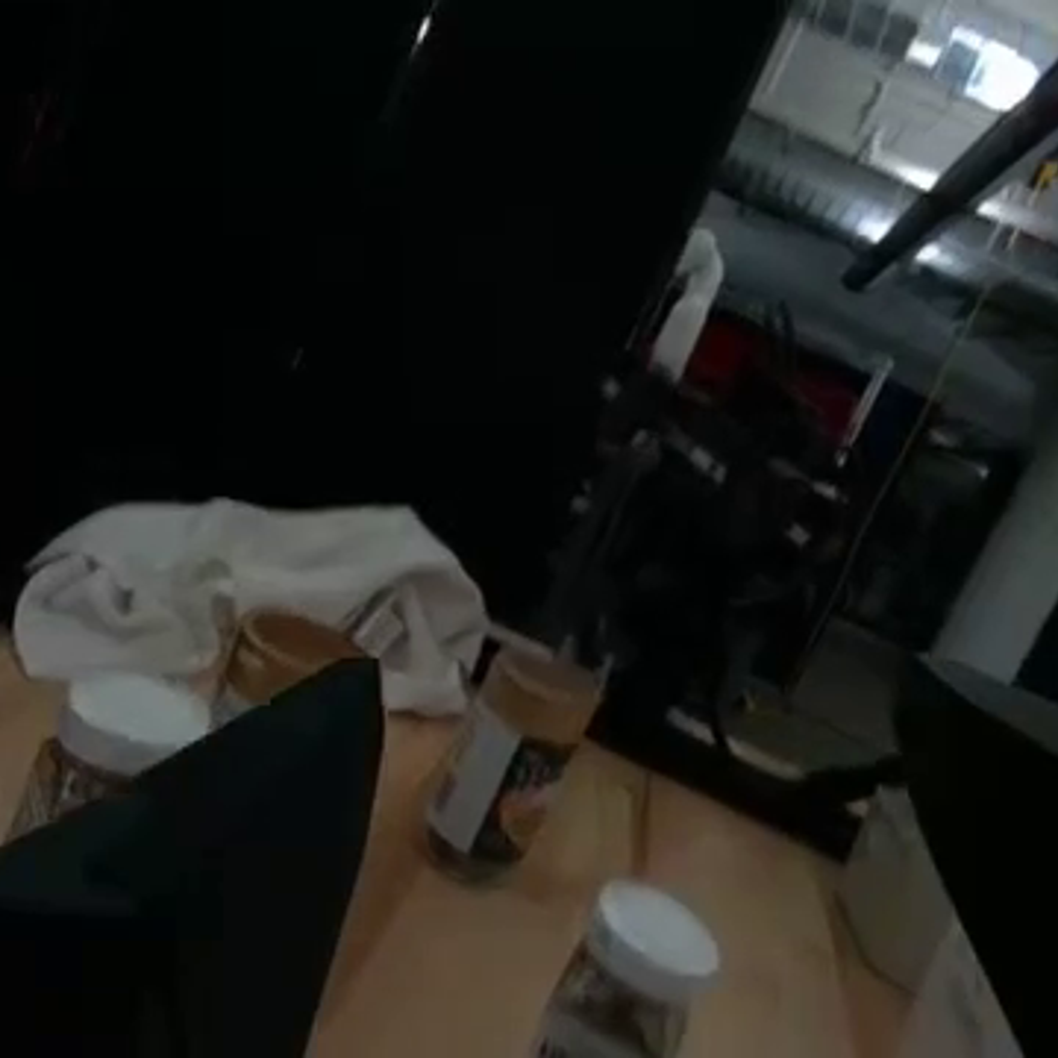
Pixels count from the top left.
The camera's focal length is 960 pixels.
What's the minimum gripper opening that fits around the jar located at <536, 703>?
~5.8 centimetres.
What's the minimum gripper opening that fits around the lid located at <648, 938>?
~4.3 centimetres.
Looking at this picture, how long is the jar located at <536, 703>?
~12.2 centimetres.
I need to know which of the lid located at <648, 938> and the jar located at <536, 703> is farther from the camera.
The jar.
